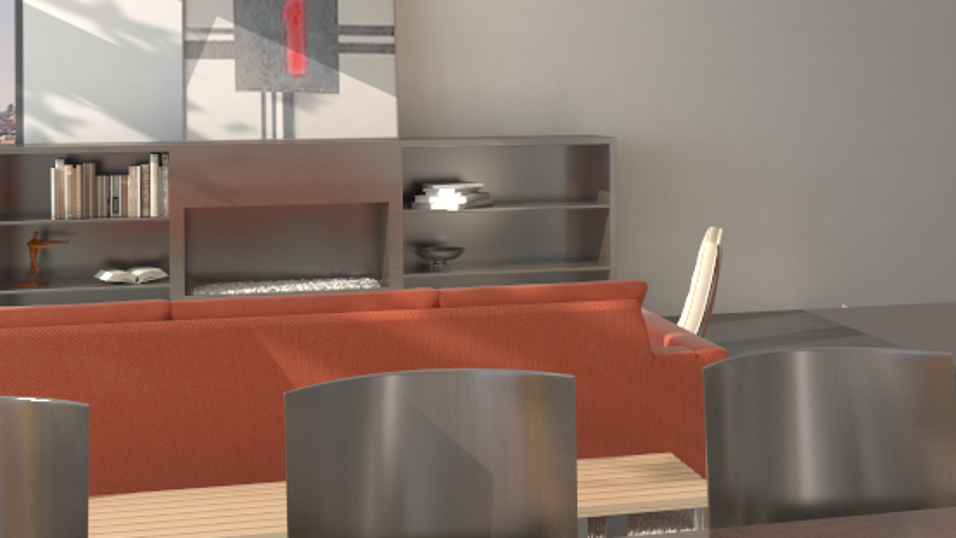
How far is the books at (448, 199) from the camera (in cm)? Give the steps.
Opposite edges: (412, 203), (490, 198)
Actual size ≈ 45.1 cm
Apparent size = √((490 - 412)² + (203 - 198)²) = 78 px
Focal length ≈ 1530 px
Depth = focal length × actual size / apparent size = 1530 × 45.1 / 78 = 884.7 cm
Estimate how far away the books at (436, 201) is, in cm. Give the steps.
Opposite edges: (412, 202), (492, 202)
Actual size ≈ 46.2 cm
Apparent size = 492 - 412 = 80 px
Depth = focal length × actual size / apparent size = 1530 × 46.2 / 80 = 883.6 cm
